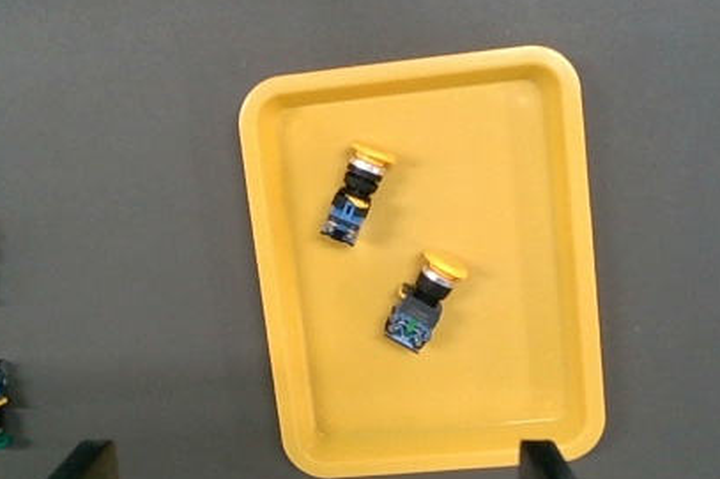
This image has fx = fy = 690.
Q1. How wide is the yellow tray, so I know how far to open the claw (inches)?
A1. 10.4 in.

